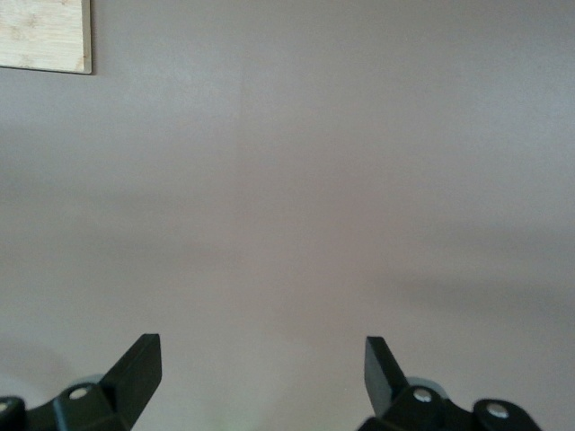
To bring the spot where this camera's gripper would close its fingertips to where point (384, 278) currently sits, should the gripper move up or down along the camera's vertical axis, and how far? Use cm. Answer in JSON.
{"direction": "down", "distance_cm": 3.4}

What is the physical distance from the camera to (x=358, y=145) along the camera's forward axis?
1.600 ft

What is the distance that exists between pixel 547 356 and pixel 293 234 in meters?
0.418

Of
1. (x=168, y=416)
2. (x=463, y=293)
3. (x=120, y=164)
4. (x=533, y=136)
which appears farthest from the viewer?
(x=168, y=416)

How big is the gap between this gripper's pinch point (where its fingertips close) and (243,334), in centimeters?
44.5

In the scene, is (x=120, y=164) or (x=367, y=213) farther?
(x=120, y=164)

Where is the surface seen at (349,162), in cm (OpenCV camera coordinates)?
(8.5, -7.8, 49.5)

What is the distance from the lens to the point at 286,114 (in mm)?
494

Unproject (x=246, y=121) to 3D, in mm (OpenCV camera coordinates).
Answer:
(-63, -138, 504)

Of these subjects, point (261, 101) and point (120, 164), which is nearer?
point (261, 101)

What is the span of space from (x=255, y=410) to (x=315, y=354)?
163 millimetres

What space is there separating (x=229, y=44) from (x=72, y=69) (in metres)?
0.246

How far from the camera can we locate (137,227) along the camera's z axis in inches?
22.42

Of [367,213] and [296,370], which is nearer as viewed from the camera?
[367,213]

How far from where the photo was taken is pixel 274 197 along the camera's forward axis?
1.714 feet

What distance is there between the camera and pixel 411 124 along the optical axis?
0.471 meters

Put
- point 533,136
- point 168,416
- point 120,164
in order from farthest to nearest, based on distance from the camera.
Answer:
point 168,416 > point 120,164 > point 533,136

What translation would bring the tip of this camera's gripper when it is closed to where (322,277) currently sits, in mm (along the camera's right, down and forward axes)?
(62, 35, 375)

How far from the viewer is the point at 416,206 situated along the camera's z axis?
494 mm

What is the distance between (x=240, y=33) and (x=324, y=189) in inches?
9.71

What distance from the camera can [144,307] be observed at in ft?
1.973

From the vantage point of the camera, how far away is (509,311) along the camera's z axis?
505 millimetres

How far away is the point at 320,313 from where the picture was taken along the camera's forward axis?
1.811ft

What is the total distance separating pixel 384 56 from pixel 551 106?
221mm

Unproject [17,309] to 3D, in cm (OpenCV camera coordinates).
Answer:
(-51.0, 17.3, 64.5)

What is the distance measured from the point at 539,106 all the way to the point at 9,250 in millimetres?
868

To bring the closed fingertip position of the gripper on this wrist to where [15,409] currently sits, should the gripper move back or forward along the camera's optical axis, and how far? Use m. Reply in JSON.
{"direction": "back", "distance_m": 0.066}
